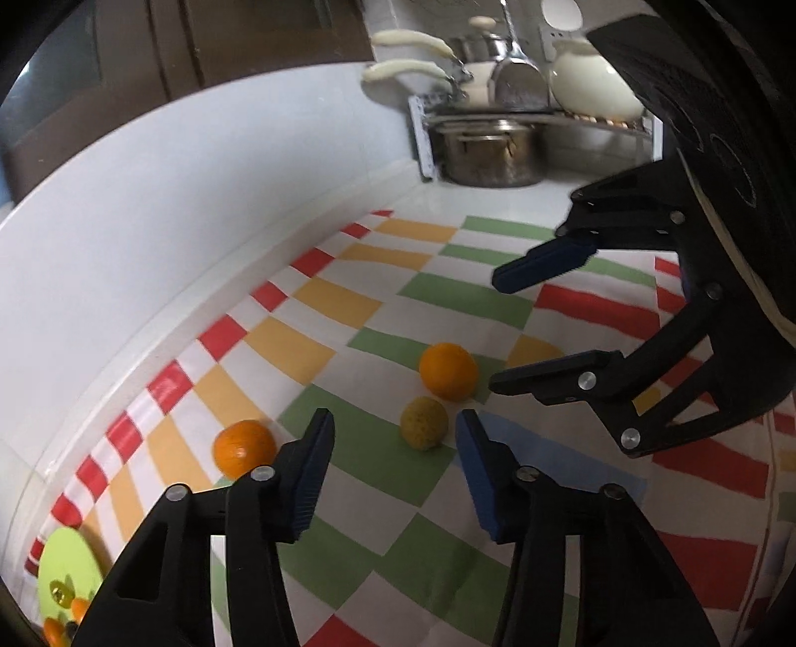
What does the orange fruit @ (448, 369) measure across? 3.5 cm
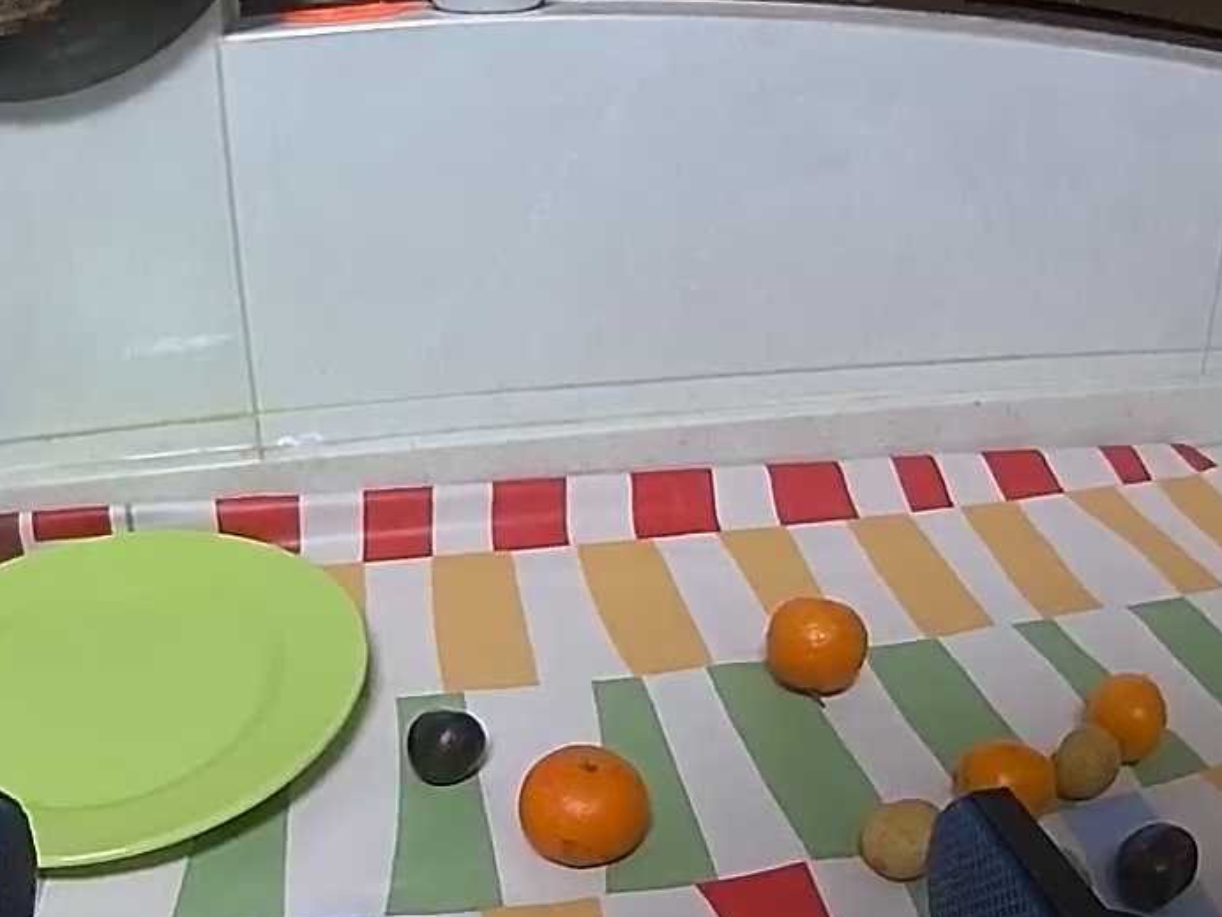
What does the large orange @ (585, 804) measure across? 4.1 cm
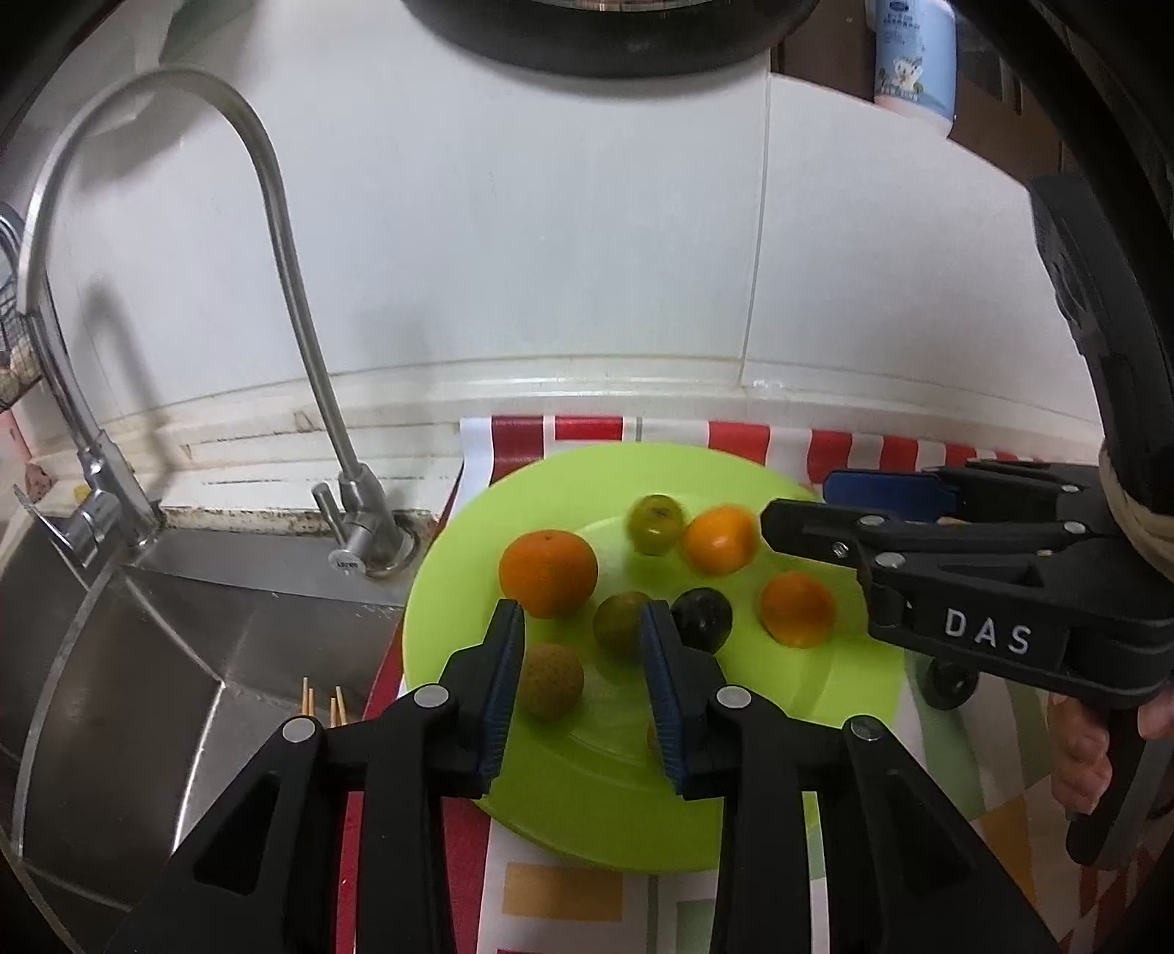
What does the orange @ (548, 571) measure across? 4.1 cm
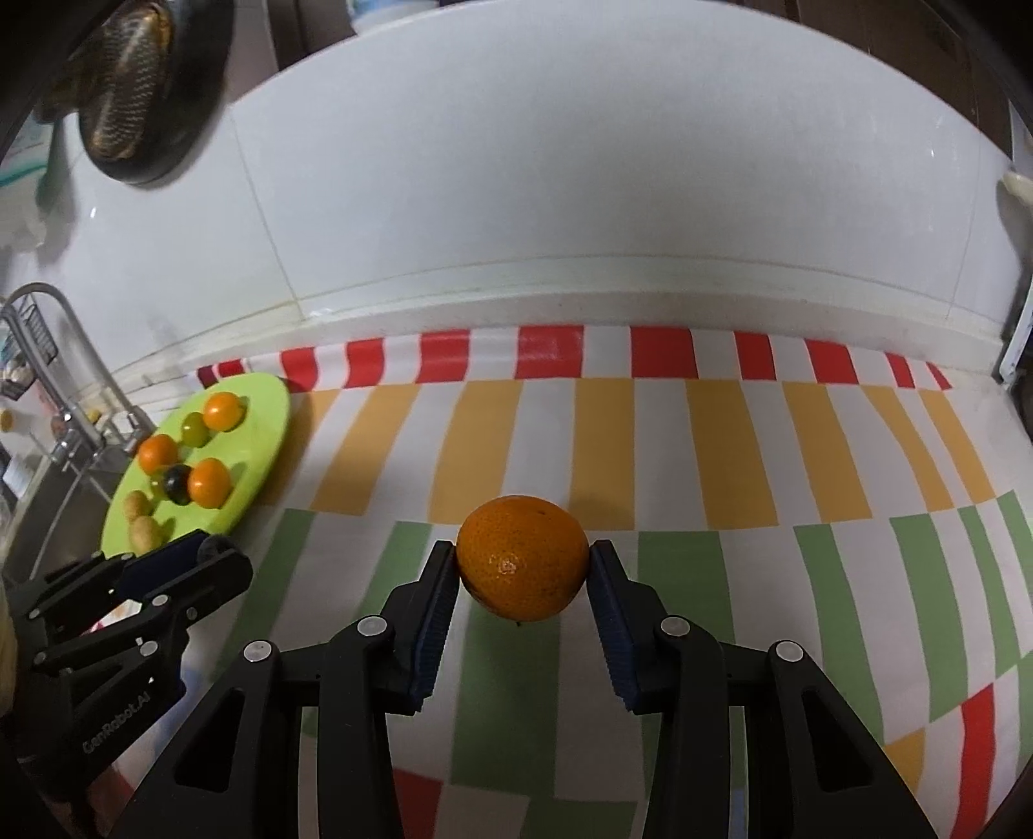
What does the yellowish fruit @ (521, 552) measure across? 3.8 cm
